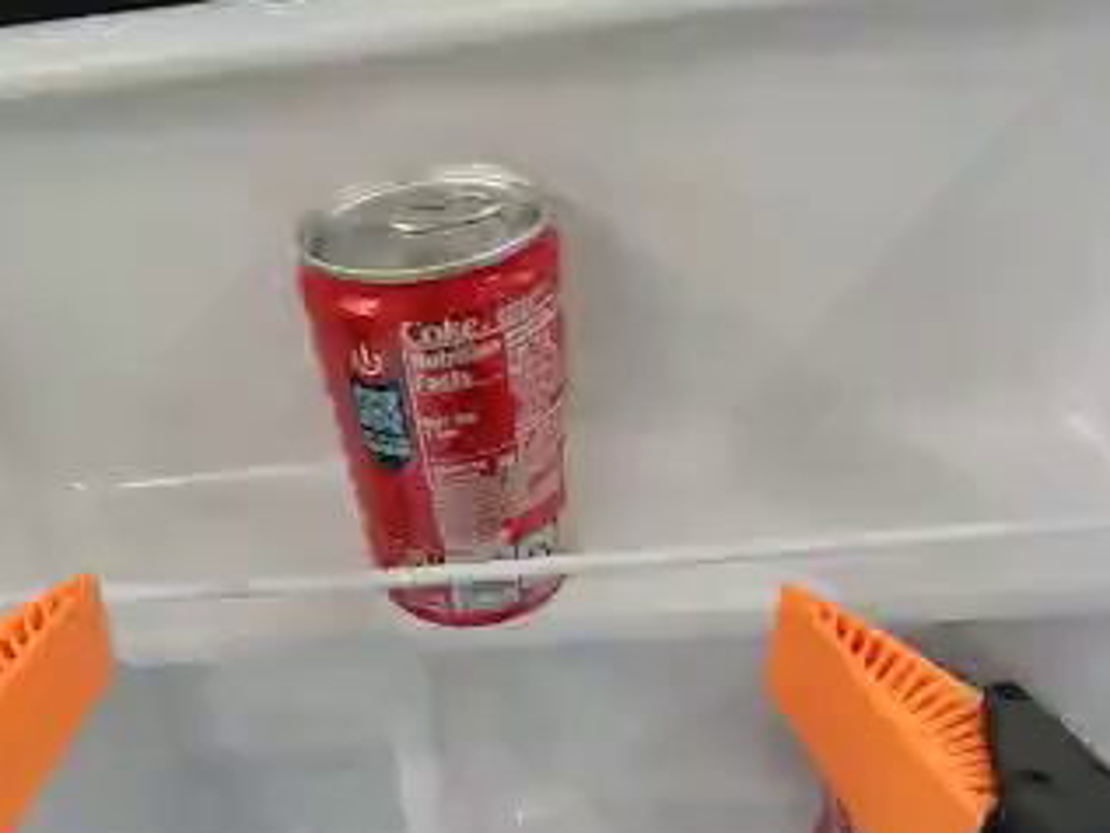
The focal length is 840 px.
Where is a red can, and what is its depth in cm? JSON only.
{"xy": [428, 274], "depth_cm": 15.6}
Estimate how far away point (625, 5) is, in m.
0.171
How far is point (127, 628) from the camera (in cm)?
22.7
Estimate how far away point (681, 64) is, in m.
0.189
